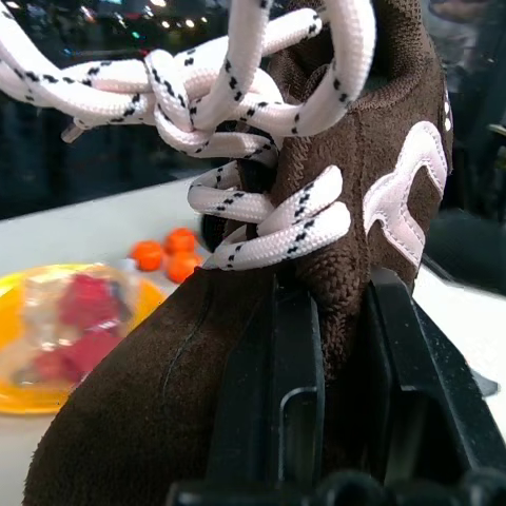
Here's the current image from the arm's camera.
Which vertical direction in the image is the shoe from the small orange ball? Answer up or down.
Answer: Down.
If the fingers spread to 2 centimetres, is the small orange ball too wide for them? (yes/no)
Answer: Yes.
Tell me which way the small orange ball should move sideways to be centred in the frame.
Answer: Right.
Which way, closer to the camera or farther from it, must the shoe be carried to arrive at the small orange ball?
Answer: Farther.
